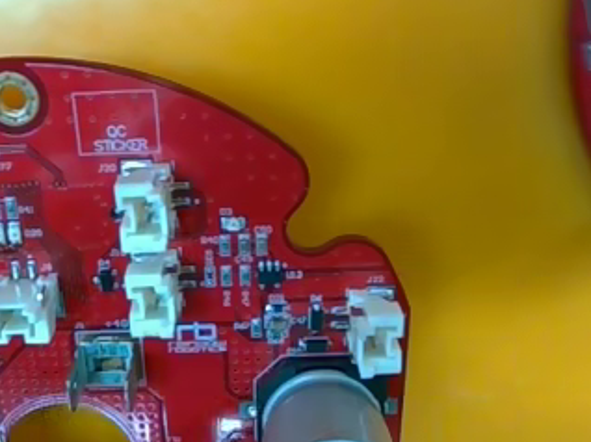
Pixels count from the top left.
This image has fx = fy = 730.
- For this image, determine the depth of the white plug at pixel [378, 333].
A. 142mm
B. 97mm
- B.
